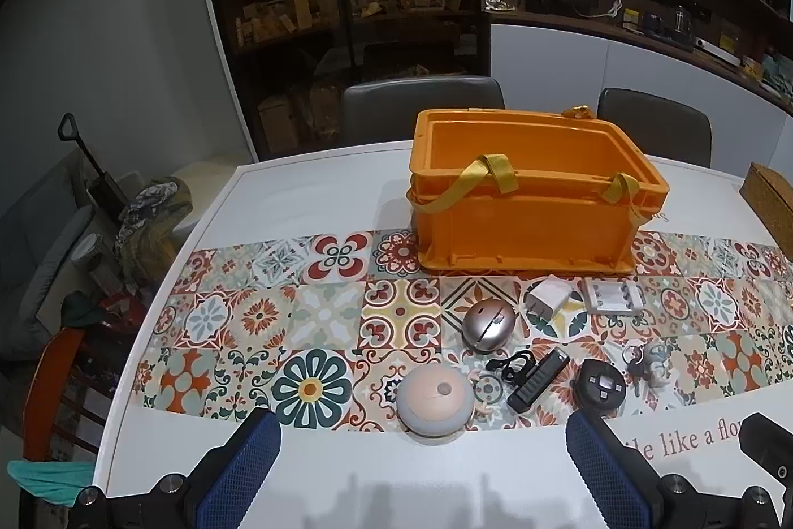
Someone mistakenly called the bigger of these two the smaller one. Which did they call smaller, the orange plastic bin seen at <554, 224> or the pink dome gadget? the orange plastic bin
Would you advise leaving a smaller empty area for the pink dome gadget than for the orange plastic bin seen at <554, 224> on a desk? yes
